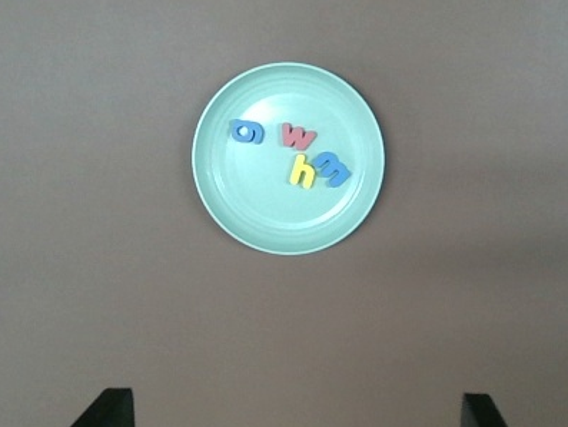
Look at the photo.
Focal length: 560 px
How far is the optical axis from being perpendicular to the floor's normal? 79 deg
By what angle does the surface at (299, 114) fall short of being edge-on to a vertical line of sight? 90 deg
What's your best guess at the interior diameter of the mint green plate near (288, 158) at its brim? 18.8 cm
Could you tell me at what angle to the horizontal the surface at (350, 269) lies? 0 deg
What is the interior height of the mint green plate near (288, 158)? 2.1 cm
